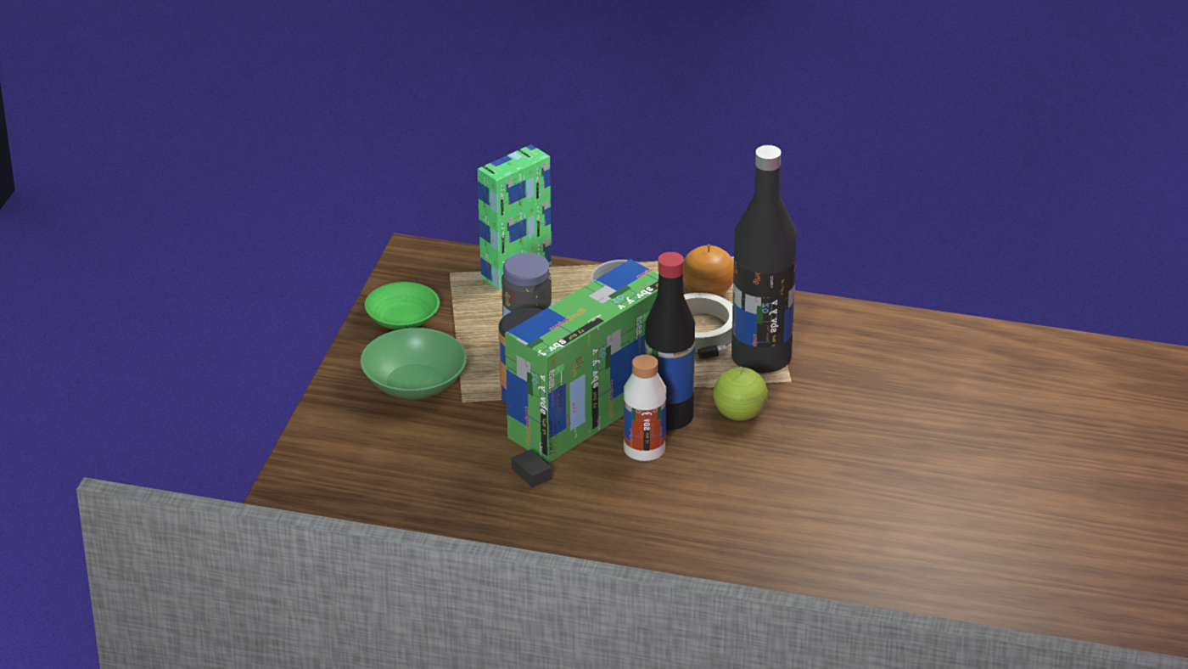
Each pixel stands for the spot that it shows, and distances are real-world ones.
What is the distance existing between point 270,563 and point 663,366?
72.4cm

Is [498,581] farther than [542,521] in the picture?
No

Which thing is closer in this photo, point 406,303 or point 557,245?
point 406,303

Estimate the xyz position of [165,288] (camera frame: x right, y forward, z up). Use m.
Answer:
(-0.783, 5.616, 0.085)

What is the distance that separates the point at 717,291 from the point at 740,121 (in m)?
2.184

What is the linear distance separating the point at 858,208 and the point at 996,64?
617mm

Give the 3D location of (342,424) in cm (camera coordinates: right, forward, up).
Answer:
(-30.7, 374.3, -10.9)

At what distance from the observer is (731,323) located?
3.865 metres

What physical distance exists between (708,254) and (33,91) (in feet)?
8.600

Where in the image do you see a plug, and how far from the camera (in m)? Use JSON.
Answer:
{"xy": [711, 351], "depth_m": 3.840}

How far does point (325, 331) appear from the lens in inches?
216.67

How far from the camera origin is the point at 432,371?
3.823 metres

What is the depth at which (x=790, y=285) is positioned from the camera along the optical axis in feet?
12.346

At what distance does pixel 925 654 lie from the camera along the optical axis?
296.0cm

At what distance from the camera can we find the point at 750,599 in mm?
2977

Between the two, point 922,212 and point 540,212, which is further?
point 922,212

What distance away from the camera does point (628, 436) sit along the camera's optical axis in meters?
3.673

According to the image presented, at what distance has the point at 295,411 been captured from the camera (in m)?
3.765
